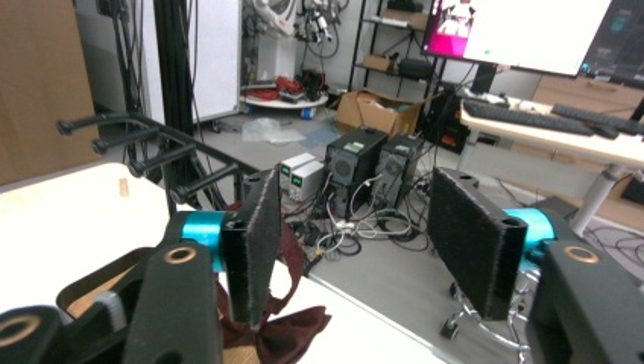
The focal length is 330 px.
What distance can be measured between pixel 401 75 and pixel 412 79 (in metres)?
0.100

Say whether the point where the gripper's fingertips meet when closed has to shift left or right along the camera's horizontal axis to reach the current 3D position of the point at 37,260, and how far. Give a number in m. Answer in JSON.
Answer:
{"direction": "left", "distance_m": 0.335}

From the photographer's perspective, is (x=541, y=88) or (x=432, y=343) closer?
(x=432, y=343)

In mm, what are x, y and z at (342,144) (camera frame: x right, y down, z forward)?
(99, -174, 1566)

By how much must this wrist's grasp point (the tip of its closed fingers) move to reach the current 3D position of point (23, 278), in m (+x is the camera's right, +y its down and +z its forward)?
(-0.328, 0.097, 0.239)

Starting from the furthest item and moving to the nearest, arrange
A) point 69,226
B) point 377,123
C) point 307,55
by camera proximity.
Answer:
1. point 307,55
2. point 377,123
3. point 69,226

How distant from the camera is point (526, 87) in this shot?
239.3cm

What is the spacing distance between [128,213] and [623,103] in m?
2.428

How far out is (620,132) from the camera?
4.155 ft

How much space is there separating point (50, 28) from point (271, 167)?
4.040 ft

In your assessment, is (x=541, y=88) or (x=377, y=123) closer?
(x=541, y=88)

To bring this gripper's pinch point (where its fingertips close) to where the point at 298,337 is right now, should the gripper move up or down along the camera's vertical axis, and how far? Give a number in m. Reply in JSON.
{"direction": "down", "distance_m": 0.134}

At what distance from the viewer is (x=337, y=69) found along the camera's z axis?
3295 millimetres

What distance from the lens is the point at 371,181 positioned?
5.408 ft

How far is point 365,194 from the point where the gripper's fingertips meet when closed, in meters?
1.617

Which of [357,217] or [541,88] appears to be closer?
[357,217]

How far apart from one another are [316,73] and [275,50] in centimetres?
52.5

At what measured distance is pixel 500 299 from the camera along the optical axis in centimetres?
7.6

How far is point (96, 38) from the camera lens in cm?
192.2

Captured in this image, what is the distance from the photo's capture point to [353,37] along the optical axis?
3108mm

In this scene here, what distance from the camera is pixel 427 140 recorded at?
2.699 metres

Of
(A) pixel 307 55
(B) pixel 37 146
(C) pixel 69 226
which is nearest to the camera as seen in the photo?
(C) pixel 69 226

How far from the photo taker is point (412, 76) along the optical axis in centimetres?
278.0

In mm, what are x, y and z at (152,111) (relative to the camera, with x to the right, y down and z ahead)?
(-911, -378, 1771)

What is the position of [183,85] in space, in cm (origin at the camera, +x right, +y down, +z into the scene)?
(-52.2, -36.1, 123.8)

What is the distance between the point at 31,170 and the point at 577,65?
246.3 cm

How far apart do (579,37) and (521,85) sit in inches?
49.12
